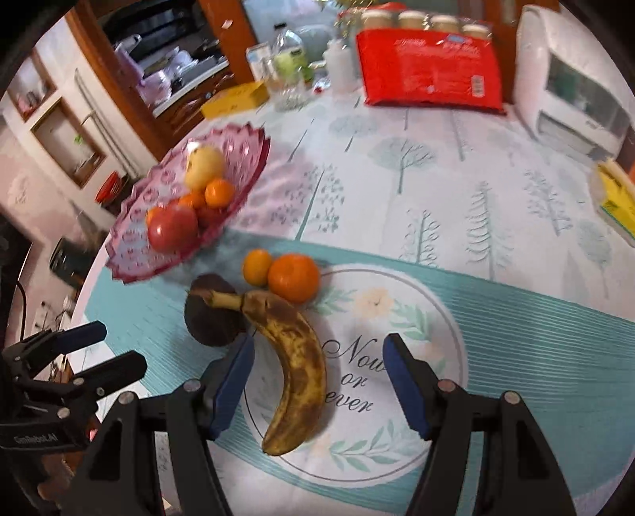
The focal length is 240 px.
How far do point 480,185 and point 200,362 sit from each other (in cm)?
38.8

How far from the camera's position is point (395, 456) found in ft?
0.48

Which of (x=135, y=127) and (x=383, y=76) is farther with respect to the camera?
(x=135, y=127)

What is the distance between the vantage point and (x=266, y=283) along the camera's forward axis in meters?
0.23

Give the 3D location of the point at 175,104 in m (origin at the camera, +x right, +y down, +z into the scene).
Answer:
(-0.841, -0.990, 0.979)

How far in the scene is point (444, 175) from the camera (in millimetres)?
263

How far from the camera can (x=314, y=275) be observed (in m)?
0.21

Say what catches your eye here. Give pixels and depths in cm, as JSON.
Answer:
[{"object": "spotted banana", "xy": [293, 369], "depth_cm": 17.0}, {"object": "round mat", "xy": [416, 326], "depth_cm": 19.5}]

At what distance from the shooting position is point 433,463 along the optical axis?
4.3 centimetres

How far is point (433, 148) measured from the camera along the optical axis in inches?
11.44

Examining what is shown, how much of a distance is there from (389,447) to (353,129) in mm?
418

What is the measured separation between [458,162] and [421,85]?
0.18m

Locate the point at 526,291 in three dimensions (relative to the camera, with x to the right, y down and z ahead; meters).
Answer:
(0.209, 0.018, 0.178)

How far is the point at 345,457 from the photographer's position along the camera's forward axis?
6.14 inches

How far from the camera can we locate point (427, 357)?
0.18 meters

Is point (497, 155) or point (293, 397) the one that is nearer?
point (293, 397)

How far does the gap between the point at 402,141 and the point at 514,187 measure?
17.8 centimetres

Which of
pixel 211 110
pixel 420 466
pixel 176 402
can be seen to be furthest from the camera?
pixel 211 110
